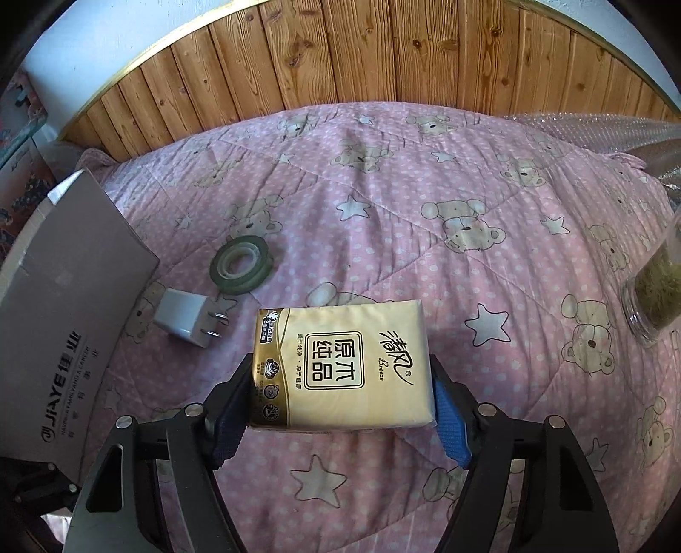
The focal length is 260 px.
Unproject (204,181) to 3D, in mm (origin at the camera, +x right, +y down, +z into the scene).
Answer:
(-169, -133, 274)

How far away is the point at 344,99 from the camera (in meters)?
0.331

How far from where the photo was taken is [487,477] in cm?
4.5

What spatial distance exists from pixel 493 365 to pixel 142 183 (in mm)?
522

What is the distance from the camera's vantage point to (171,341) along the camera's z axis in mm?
160

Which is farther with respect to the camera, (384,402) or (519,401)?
(519,401)

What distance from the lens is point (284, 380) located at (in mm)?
95

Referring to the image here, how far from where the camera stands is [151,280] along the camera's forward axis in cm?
19.7

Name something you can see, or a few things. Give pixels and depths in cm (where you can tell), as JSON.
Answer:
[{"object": "white plug charger", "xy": [187, 319], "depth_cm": 14.5}, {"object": "glass jar", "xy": [656, 289]}, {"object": "green tape roll", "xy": [241, 264], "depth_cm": 18.3}, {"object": "gold tissue pack", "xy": [336, 340], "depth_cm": 10.2}, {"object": "white cardboard box", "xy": [64, 298]}]

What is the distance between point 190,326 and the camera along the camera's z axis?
0.143m

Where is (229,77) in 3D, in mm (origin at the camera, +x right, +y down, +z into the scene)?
(-186, -353, 301)

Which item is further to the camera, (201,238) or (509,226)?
(201,238)

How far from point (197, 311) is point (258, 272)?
5.0 cm

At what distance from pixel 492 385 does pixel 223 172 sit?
13.30 inches

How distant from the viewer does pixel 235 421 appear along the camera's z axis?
0.080 meters

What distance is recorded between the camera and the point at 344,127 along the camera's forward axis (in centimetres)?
28.3

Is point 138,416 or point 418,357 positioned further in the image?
point 138,416

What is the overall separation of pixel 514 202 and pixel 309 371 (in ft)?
0.721
